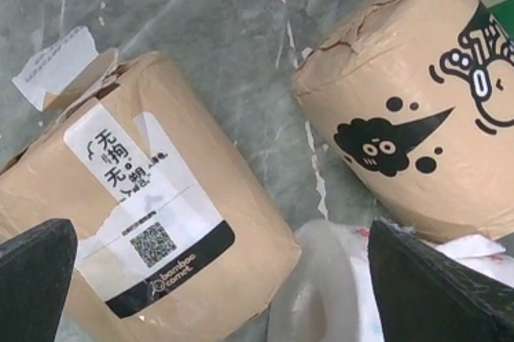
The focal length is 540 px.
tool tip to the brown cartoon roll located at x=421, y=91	14cm
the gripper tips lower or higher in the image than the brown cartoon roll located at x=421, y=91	lower
